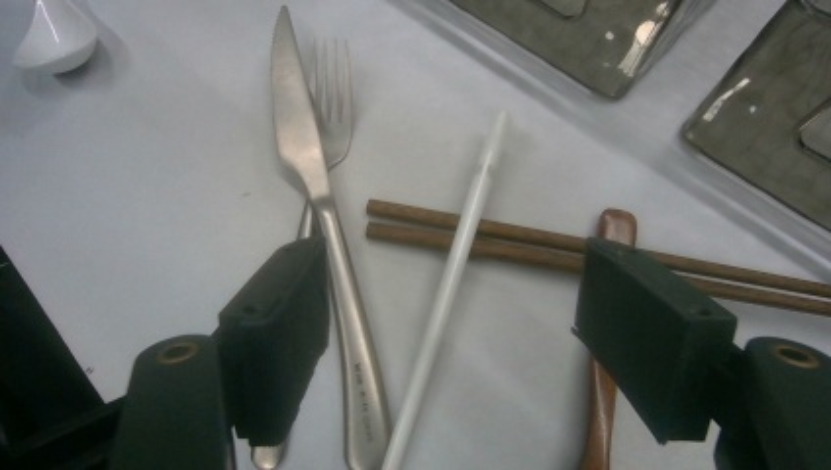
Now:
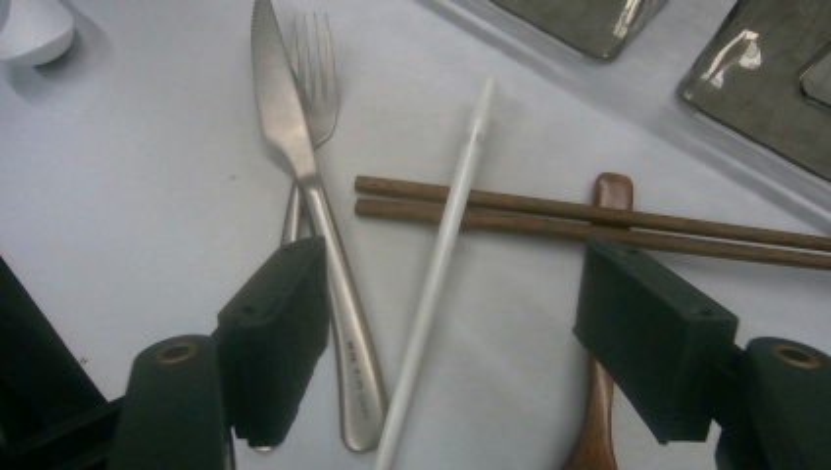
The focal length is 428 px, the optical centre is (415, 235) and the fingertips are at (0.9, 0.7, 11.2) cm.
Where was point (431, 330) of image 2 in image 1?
[437, 355]
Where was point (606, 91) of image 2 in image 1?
[613, 128]
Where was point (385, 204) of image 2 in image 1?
[395, 229]
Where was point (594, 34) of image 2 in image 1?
[603, 73]
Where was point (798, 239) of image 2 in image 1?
[794, 284]
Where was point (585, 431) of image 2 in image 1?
[585, 458]
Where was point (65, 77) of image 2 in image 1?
[84, 86]
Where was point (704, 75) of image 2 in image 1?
[707, 118]
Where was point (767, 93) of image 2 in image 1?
[766, 139]
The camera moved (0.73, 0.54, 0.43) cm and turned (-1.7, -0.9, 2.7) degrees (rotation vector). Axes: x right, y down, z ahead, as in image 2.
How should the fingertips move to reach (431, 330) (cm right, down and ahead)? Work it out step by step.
Same point in image 1: (437, 355)
Lens distortion: small
Without the rotation = (437, 355) rotated by (1.7, 0.9, -2.7) degrees = (449, 340)
Parallax in x = 449 - 431 = 18 px
Pixels from centre = 449 - 415 = 34 px
Depth = (focal length × move right - pixels from centre × move ahead) / parallax = (428 × 0.73 - 34 × 0.43) / 18 = (312.44 - 14.62) / 18 = 297.82 / 18 = 16.5 cm
Right of the camera = (x - centre x) × depth / focal length = (431 - 415) × 16.5 / 428 = 0.6 cm
Down from the camera = (y - centre y) × depth / focal length = (330 - 235) × 16.5 / 428 = 3.7 cm
From the fingertips = (right, down, depth) - fingertips = (0.6, 3.7, 16.5) - (0.9, 0.7, 11.2) = (-0.3, 3.0, 5.3) cm
Between the fingers? no
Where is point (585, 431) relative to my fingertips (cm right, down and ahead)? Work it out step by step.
Same point in image 1: (585, 458)
Lens distortion: small
Without the rotation = (585, 458) rotated by (1.7, 0.9, -2.7) degrees = (600, 435)
Parallax in x = 600 - 585 = 15 px
Pixels from centre = 600 - 415 = 185 px
Depth = (focal length × move right - pixels from centre × move ahead) / parallax = (428 × 0.73 - 185 × 0.43) / 15 = (312.44 - 79.55) / 15 = 232.89 / 15 = 15.5 cm
Right of the camera = (x - centre x) × depth / focal length = (585 - 415) × 15.5 / 428 = 6.2 cm
Down from the camera = (y - centre y) × depth / focal length = (431 - 235) × 15.5 / 428 = 7.1 cm
From the fingertips = (right, down, depth) - fingertips = (6.2, 7.1, 15.5) - (0.9, 0.7, 11.2) = (5.3, 6.4, 4.3) cm
Between the fingers? no
